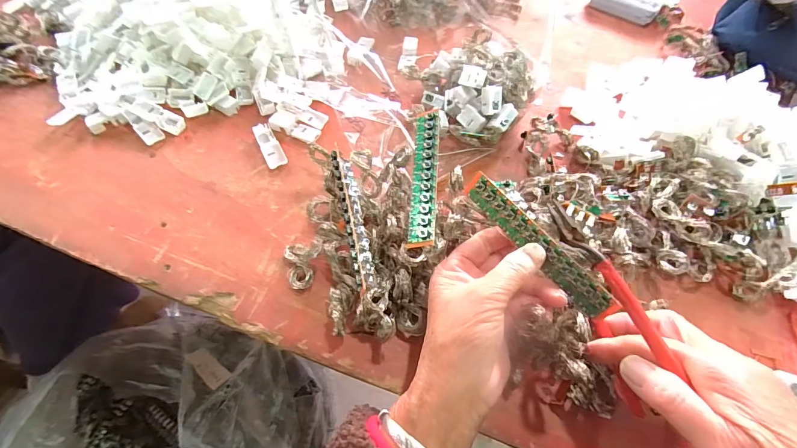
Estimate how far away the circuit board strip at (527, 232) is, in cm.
26.0
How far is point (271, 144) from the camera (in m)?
0.39
